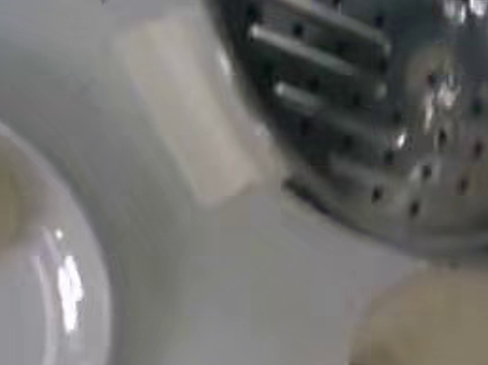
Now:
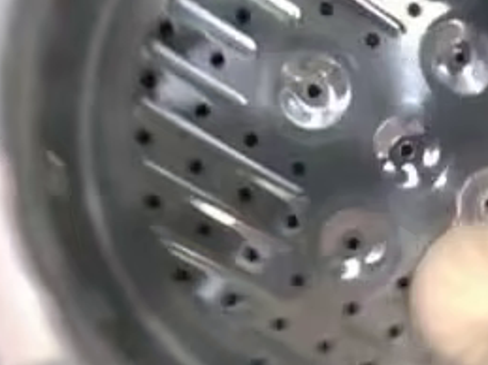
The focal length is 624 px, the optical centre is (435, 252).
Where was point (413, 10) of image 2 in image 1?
out of view
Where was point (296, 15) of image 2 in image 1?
out of view
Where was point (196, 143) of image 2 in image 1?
[294, 9]
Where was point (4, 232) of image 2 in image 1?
[194, 82]
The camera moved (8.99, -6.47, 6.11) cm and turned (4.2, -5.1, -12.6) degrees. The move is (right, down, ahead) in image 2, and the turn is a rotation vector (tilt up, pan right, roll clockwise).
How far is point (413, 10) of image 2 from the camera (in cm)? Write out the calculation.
Match in image 1: out of view, so can't triangulate
Depth by eye ≈ 29.2 cm
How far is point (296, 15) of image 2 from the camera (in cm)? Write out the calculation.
Match in image 1: out of view, so can't triangulate
Depth by eye ≈ 28.0 cm
